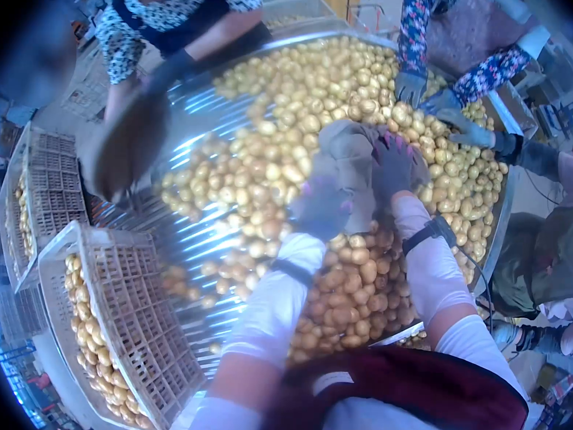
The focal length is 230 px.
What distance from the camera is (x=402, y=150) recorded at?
0.444m

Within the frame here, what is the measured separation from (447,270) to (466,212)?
0.999ft

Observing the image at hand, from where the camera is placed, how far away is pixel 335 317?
442 millimetres

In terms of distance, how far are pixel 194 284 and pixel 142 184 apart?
33.5 centimetres

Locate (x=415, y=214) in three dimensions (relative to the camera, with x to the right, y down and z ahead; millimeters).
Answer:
(235, -3, 364)

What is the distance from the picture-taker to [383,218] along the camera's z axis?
479 mm

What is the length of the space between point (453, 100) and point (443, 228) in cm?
41.5

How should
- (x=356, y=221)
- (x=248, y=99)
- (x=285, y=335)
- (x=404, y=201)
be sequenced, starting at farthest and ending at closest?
(x=248, y=99)
(x=356, y=221)
(x=404, y=201)
(x=285, y=335)

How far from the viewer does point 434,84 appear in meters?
0.564

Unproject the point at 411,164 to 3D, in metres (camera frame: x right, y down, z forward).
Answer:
(0.290, -0.122, 0.459)

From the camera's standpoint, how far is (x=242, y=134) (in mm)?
576

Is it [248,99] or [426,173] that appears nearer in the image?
[426,173]

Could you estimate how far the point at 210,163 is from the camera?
568mm

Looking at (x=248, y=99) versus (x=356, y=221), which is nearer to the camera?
(x=356, y=221)

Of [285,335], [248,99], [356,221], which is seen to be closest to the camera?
[285,335]

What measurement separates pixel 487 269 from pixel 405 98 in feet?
1.800

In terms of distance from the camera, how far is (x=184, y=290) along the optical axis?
0.557 m

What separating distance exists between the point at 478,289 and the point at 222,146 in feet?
2.665

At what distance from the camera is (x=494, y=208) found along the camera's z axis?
1.588 ft

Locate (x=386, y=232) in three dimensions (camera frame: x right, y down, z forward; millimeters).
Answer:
(232, 39, 486)

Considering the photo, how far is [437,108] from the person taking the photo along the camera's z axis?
47.5 cm

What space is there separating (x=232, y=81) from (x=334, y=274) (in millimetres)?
642

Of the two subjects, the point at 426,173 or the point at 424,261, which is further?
the point at 426,173
